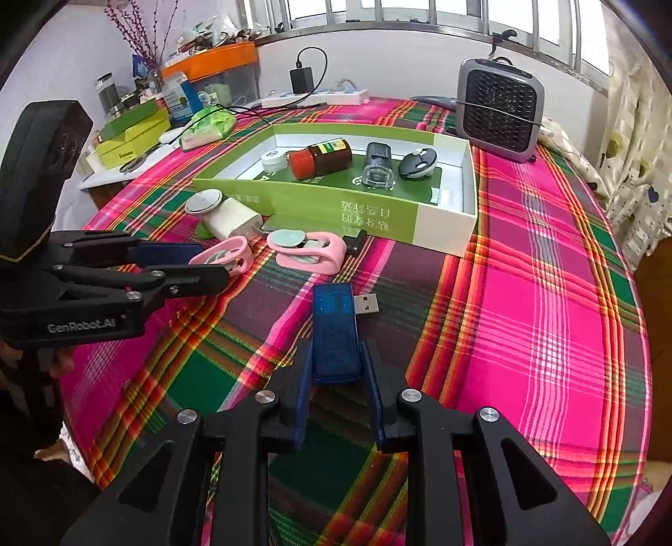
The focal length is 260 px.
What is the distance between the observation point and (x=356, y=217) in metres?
0.171

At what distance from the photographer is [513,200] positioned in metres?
0.202

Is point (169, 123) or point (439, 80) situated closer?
point (439, 80)

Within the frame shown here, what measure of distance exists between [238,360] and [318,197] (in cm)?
11.6

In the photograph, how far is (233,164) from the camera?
250 millimetres

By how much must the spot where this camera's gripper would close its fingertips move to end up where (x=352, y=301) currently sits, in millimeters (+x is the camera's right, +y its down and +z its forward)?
(8, -27, 2)

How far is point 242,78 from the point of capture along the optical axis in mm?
557

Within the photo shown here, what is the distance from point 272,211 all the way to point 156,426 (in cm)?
17.5

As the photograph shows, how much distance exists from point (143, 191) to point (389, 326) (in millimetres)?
412

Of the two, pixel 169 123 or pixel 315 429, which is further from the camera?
pixel 169 123

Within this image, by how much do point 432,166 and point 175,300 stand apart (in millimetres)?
236

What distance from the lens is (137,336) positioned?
0.283 feet

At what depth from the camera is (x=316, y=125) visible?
0.268m

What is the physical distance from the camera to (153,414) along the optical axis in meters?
0.110

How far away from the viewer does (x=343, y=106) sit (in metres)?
0.438

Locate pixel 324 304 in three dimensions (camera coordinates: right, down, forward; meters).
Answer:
(-0.005, 0.011, 0.131)

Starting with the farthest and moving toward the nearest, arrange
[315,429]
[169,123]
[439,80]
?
[169,123]
[439,80]
[315,429]

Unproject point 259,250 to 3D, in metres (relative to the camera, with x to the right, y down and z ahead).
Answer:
(-0.055, -0.023, 0.184)

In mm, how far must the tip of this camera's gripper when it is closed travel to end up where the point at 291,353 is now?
24

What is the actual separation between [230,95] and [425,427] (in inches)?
32.56

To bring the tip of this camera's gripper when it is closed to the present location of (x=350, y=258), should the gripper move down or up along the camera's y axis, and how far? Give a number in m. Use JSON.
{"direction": "up", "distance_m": 0.052}

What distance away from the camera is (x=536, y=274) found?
0.145 meters

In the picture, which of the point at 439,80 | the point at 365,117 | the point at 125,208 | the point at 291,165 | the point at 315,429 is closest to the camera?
the point at 315,429

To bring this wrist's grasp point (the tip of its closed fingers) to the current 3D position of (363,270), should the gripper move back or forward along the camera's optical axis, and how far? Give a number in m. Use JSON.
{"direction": "forward", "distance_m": 0.034}

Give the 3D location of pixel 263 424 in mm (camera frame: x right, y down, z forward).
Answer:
(-21, 42, 66)

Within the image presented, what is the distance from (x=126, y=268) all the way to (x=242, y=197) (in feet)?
0.455

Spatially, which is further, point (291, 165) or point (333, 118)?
point (333, 118)
